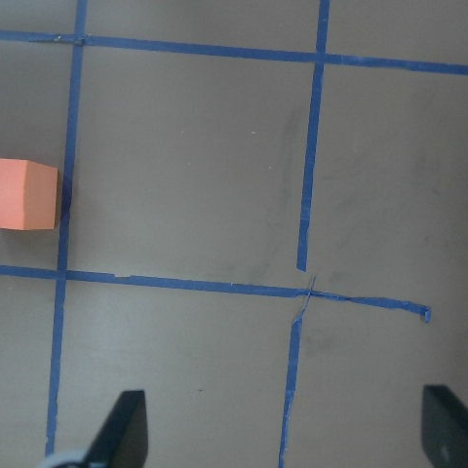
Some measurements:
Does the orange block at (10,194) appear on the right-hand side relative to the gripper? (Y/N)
N

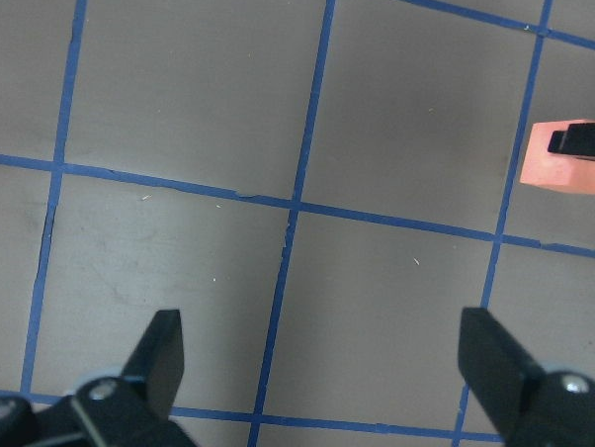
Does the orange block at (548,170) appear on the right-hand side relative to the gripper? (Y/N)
Y

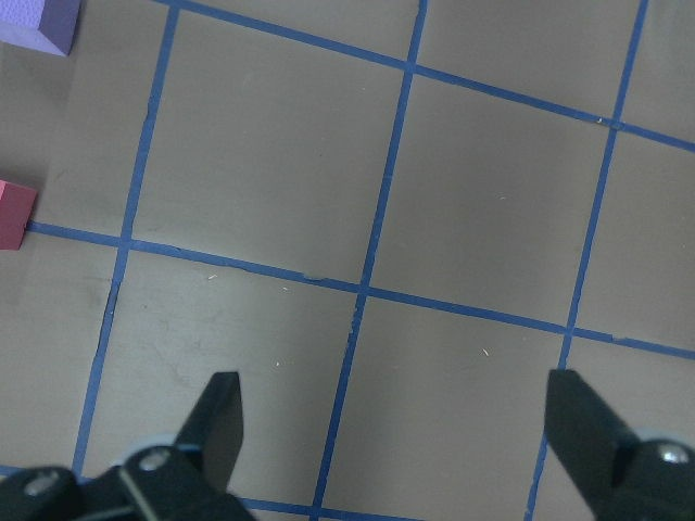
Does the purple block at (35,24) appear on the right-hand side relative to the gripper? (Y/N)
N

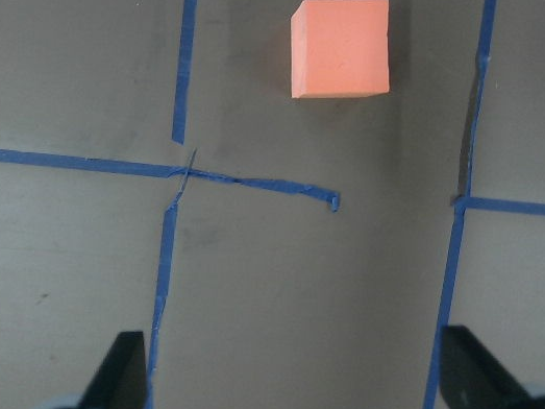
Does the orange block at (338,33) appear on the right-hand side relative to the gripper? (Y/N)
Y

